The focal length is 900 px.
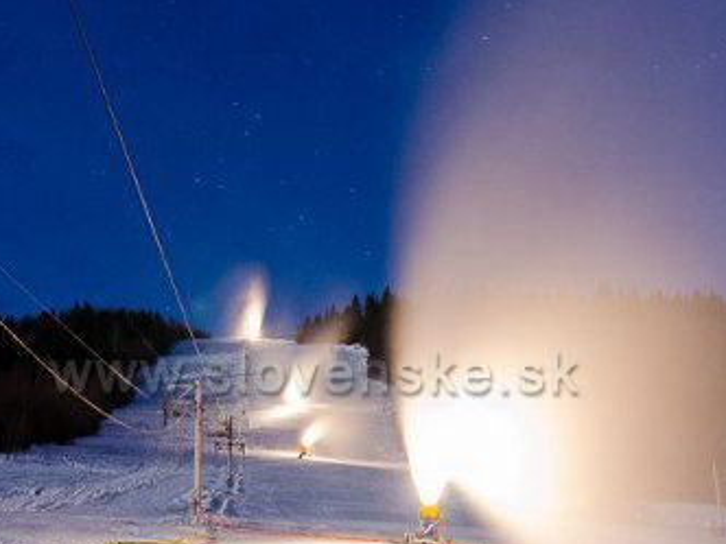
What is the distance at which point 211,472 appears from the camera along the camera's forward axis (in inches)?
1649

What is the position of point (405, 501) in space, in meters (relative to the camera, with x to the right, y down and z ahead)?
(1.79, 10.00, 37.45)

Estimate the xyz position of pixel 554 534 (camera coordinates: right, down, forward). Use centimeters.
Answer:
(720, 1007, 3315)

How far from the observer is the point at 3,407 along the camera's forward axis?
206ft

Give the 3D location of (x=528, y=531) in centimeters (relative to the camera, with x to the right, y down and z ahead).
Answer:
(619, 995, 3299)

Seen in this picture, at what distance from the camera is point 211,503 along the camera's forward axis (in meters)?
31.4

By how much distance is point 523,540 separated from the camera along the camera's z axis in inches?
1190

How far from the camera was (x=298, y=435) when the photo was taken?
64998mm

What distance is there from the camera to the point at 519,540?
30.1 meters

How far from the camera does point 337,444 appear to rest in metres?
61.5

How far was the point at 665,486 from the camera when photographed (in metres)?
75.6

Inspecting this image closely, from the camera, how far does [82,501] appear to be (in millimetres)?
31078
